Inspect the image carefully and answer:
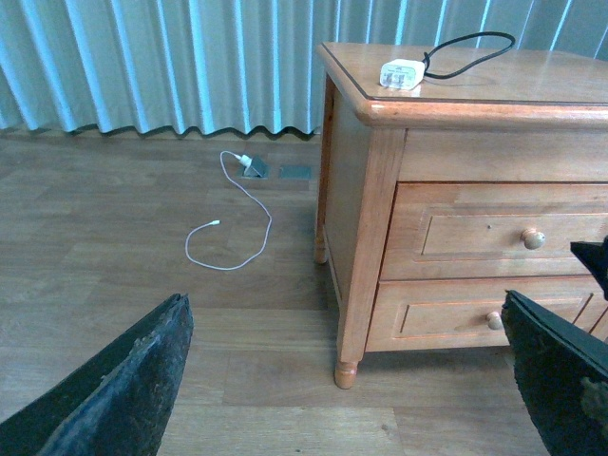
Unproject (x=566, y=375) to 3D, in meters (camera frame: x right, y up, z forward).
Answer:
(0.053, -0.029, 0.076)

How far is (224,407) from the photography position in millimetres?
643

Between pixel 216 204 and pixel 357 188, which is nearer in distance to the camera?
pixel 357 188

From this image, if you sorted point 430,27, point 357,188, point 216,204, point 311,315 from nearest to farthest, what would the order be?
point 357,188
point 311,315
point 216,204
point 430,27

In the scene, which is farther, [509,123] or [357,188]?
[357,188]

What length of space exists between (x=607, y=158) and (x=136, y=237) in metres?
1.032

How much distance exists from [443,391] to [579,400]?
2.226ft

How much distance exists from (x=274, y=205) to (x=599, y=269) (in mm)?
938

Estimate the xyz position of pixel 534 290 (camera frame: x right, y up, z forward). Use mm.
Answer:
(335, -82, 546)

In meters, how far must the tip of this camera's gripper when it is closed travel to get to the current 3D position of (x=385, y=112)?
0.308

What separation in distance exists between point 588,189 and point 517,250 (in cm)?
10.8

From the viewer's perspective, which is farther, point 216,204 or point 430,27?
point 430,27

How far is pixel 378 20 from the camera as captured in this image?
4.877 ft

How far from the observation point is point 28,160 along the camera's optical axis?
1.486m

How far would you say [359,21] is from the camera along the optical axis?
4.886ft

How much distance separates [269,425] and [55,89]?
1658 millimetres

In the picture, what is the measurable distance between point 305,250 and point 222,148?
81.4 centimetres

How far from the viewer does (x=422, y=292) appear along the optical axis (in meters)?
0.531

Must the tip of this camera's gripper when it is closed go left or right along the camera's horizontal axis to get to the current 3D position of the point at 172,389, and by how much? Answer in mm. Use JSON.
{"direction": "left", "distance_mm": 41}

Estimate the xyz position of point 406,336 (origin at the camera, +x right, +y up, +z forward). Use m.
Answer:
(0.159, -0.160, 0.587)

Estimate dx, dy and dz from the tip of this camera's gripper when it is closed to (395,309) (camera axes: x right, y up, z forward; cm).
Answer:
(12.4, -8.8, 44.6)

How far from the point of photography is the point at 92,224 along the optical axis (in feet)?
3.635

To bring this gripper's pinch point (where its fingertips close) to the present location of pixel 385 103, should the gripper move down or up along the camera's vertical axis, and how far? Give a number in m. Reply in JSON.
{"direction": "up", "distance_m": 0.148}

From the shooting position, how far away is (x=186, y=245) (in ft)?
3.385

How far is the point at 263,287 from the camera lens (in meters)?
0.901

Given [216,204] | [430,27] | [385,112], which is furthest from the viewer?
[430,27]

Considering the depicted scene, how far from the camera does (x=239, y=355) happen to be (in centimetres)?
73.5
